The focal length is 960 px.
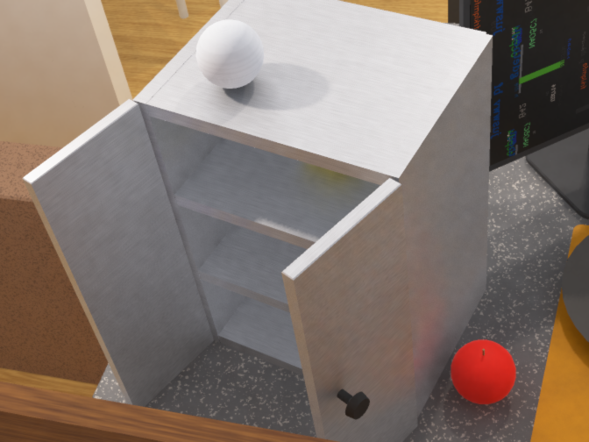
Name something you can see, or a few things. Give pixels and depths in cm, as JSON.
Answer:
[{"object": "ball", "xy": [230, 53], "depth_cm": 91.6}]

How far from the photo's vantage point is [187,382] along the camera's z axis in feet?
4.014

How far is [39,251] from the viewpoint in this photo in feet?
5.857

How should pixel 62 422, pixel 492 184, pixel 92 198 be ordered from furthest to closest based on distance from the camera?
pixel 492 184 → pixel 92 198 → pixel 62 422

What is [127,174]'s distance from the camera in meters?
1.001

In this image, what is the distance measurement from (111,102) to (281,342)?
1.160 meters

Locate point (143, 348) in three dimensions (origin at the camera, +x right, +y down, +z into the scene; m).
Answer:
(-0.180, 0.152, 1.150)

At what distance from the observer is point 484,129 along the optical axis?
1040mm

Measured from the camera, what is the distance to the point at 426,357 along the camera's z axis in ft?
3.613

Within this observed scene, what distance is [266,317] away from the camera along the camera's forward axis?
4.129ft

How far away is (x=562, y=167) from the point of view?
138.4cm

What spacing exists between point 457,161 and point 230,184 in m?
0.249

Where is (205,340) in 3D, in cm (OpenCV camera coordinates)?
(-11.5, 15.5, 124.5)

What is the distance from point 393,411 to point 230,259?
26.7 centimetres

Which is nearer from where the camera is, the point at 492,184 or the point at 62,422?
the point at 62,422

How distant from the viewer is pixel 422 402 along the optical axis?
45.14 inches

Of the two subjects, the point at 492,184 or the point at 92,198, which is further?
the point at 492,184

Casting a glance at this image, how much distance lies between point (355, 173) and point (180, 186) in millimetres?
264
